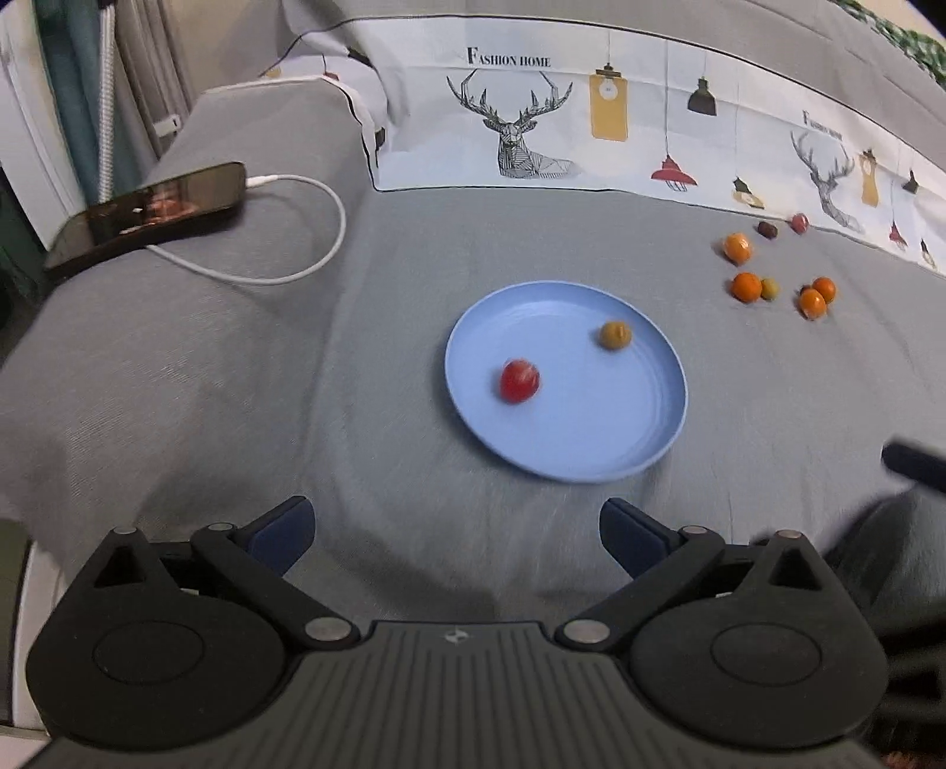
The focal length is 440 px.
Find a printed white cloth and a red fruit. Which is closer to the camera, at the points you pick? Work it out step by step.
Printed white cloth: at (533, 119), depth ≈ 56.3 cm
Red fruit: at (519, 380), depth ≈ 33.0 cm
Compare the depths: 33.0 < 56.3
Answer: red fruit
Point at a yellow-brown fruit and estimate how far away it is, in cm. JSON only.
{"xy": [615, 335], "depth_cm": 36.0}
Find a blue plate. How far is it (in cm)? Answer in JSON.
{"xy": [562, 450], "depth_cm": 32.0}
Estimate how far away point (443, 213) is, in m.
0.51
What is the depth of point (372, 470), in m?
0.32
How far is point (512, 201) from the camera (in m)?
0.52
